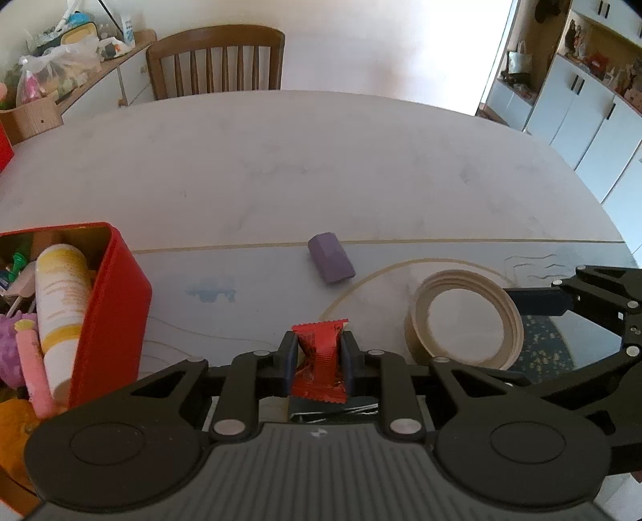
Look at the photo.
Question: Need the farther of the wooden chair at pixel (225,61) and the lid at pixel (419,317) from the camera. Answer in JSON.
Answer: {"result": "wooden chair"}

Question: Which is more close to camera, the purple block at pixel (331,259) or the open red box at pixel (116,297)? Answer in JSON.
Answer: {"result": "open red box"}

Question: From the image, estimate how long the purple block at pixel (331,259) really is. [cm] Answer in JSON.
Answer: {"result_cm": 4}

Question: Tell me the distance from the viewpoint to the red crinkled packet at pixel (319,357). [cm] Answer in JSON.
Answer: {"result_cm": 14}

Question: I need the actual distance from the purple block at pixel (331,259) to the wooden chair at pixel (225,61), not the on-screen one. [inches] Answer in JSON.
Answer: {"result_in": 37}

